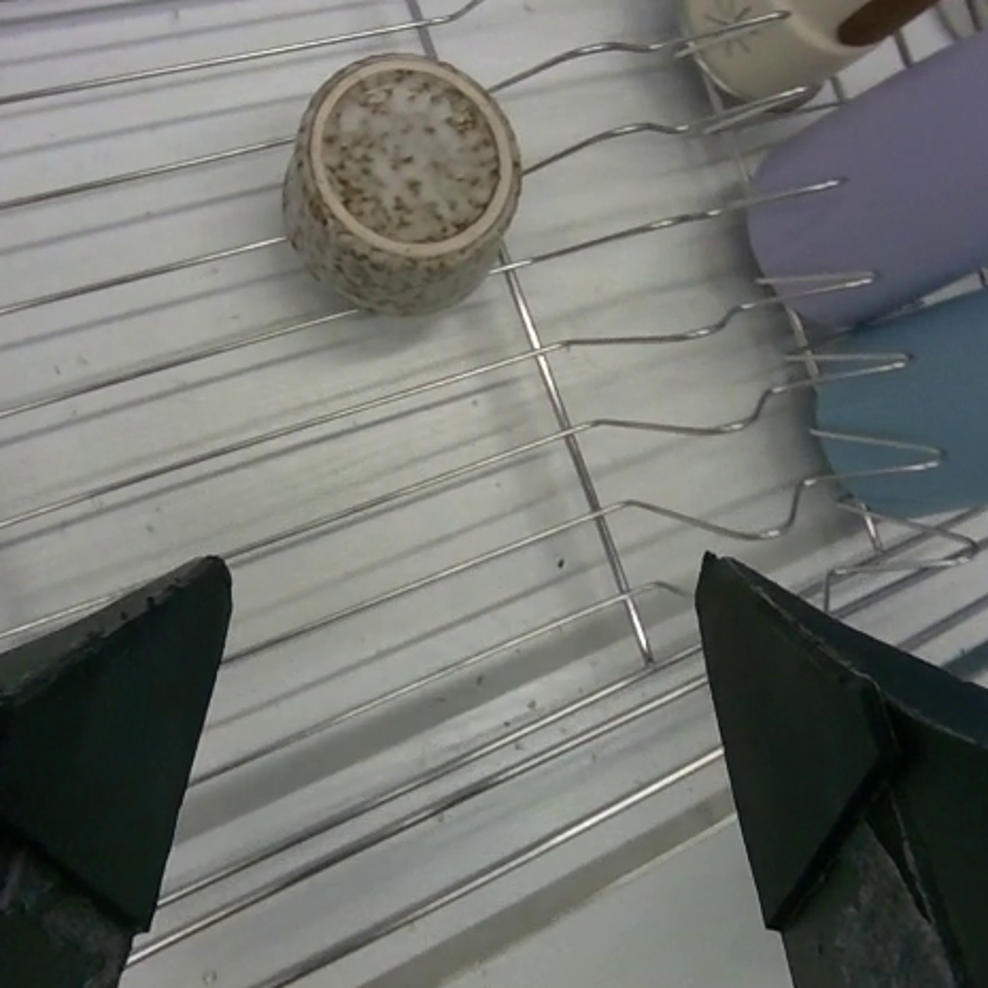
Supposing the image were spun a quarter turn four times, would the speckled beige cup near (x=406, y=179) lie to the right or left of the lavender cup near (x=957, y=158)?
Left.
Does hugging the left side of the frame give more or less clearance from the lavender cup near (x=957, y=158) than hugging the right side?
More.
